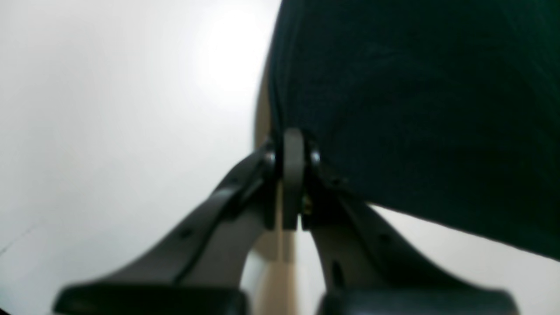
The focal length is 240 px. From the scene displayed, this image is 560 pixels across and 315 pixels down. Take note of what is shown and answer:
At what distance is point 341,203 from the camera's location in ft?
0.25

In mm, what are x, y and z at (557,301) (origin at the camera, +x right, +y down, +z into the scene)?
(265, 138, 223)

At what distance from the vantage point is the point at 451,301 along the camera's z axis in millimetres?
39

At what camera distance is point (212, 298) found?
0.129 feet

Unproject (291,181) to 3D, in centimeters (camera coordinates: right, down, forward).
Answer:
(0.3, 0.9, 9.7)

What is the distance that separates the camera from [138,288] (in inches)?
1.57

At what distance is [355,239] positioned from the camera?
0.216 feet

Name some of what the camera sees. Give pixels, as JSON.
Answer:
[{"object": "cloth", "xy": [415, 110]}]

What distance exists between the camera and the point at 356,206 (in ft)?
0.24

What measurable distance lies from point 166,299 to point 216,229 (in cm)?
2.5

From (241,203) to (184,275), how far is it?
2.9cm

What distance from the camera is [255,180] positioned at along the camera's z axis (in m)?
0.09

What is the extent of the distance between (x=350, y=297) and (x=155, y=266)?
41 mm

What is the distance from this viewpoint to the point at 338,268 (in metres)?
0.08
